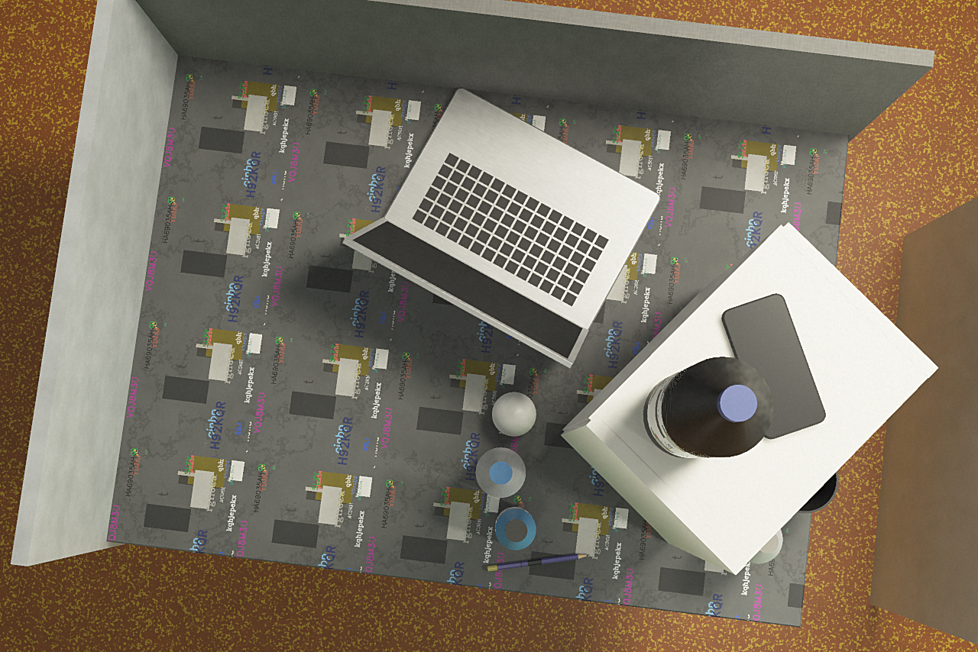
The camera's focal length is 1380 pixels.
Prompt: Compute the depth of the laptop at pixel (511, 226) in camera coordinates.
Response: 199 cm

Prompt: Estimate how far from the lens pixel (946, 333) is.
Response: 246 cm

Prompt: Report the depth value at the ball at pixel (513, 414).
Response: 191 cm

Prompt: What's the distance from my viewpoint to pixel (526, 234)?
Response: 198 cm

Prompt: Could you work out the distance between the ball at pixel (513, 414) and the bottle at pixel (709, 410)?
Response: 77 cm

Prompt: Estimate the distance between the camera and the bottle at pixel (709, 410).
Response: 115 cm

